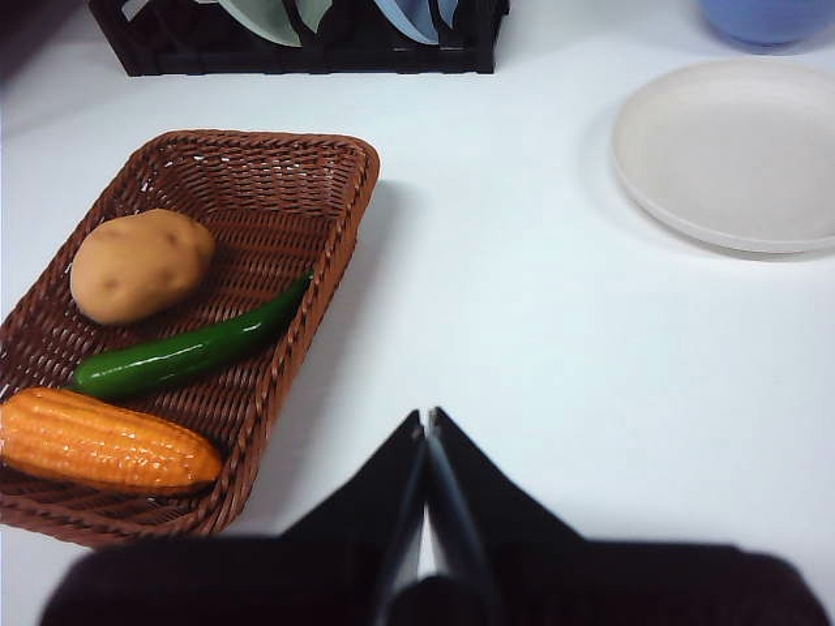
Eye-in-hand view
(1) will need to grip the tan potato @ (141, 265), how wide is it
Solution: I'd estimate 61 mm.
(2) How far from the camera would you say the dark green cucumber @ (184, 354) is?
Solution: Around 342 mm.
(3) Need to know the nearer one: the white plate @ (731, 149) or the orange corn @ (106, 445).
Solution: The orange corn is closer to the camera.
